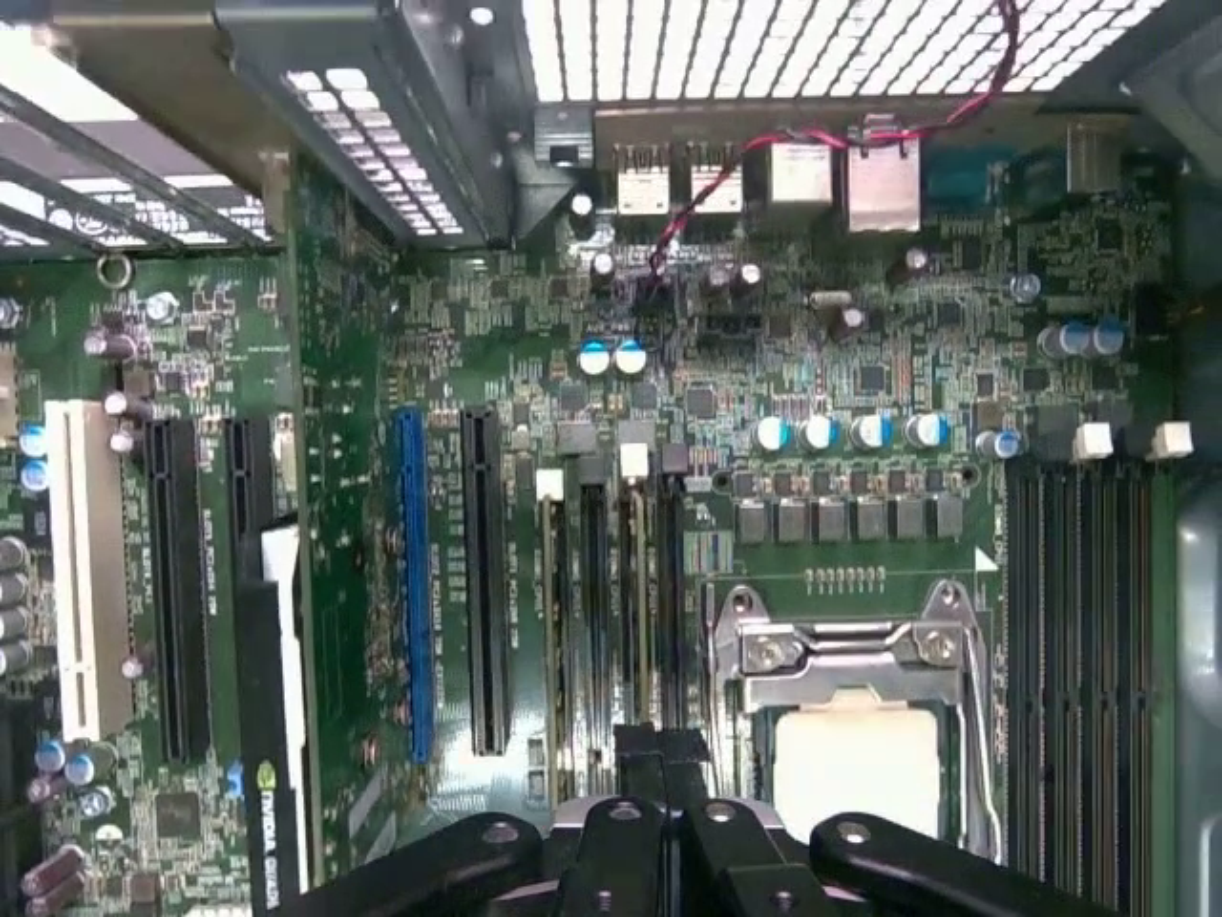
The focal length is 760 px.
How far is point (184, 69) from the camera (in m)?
0.101
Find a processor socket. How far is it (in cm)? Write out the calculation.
Pixel: (860, 709)
Endpoints: (714, 726), (985, 718)
Apparent span = sqrt((985 - 714)**2 + (726 - 718)**2) = 271 px
True span ~ 7.2 cm
Distance = focal length * true span / apparent span = 760 * 7.2 / 271 = 20.2 cm
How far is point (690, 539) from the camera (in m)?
0.202
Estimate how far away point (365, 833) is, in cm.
15.4
